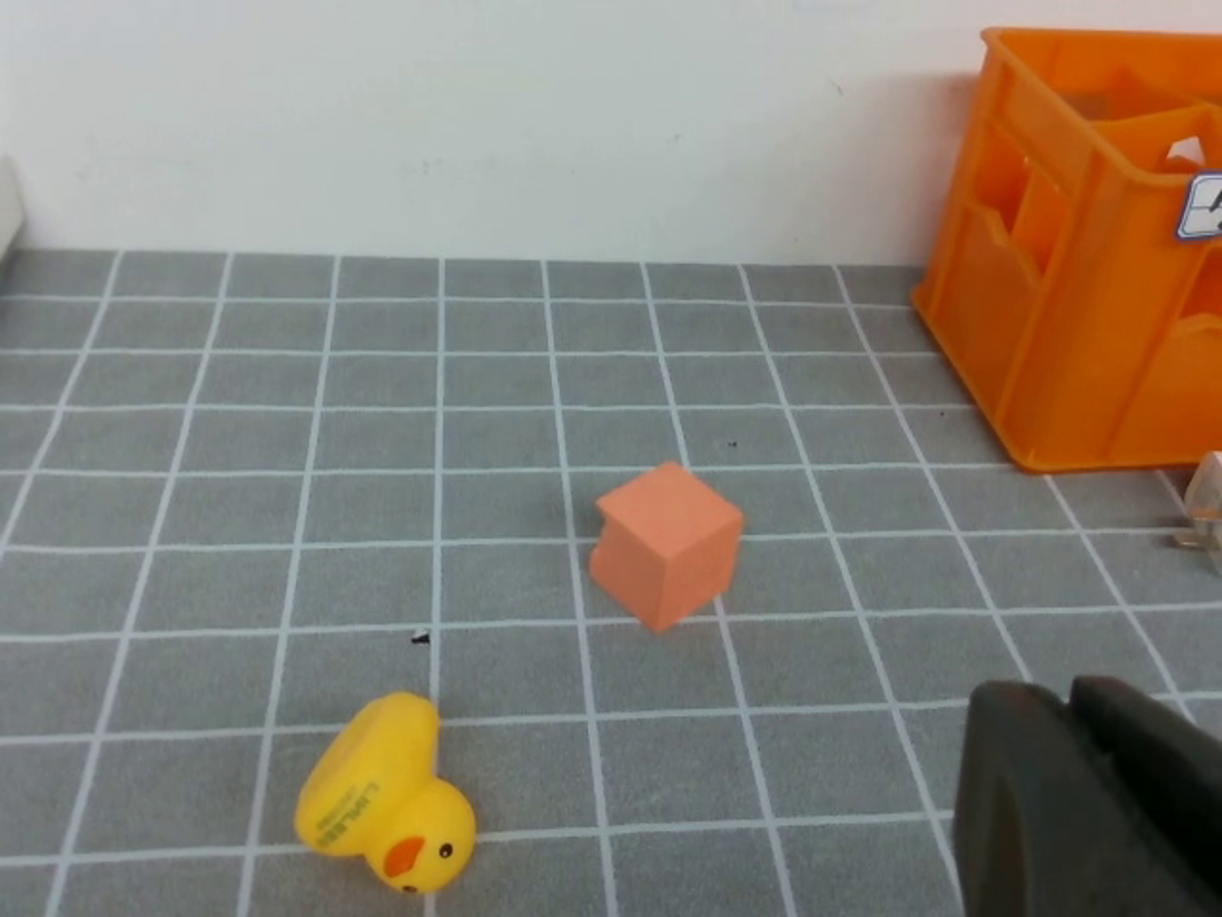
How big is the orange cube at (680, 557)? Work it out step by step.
Physical size ≈ 5.3 cm
Edges: (608, 495), (720, 591)
Apparent size = √((720 − 608)² + (591 − 495)²) = 148 px
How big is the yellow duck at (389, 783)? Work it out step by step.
Physical size ≈ 4.5 cm
Edges: (325, 753), (475, 824)
Apparent size = √((475 − 325)² + (824 − 753)²) = 166 px
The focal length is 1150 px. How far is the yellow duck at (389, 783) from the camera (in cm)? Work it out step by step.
Depth = focal length × physical size / apparent size = 1150 × 4.5 / 166 = 31.2 cm
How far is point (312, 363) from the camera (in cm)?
50.5
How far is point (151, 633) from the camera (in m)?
0.382
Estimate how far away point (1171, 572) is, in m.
0.436
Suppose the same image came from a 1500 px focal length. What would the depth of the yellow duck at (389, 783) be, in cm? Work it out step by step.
Depth = focal length × physical size / apparent size = 1500 × 4.5 / 166 = 40.7 cm
